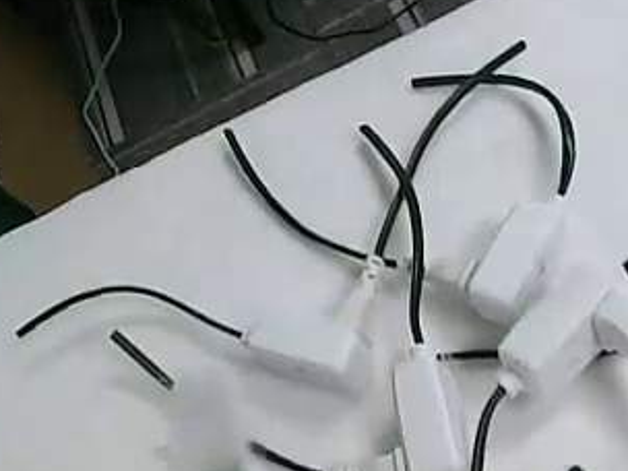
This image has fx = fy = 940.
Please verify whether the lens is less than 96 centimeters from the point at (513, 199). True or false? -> true
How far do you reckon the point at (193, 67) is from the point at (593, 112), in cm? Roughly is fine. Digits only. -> 110
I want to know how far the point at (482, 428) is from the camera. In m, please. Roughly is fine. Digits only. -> 0.34
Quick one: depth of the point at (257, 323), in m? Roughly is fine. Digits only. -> 0.38
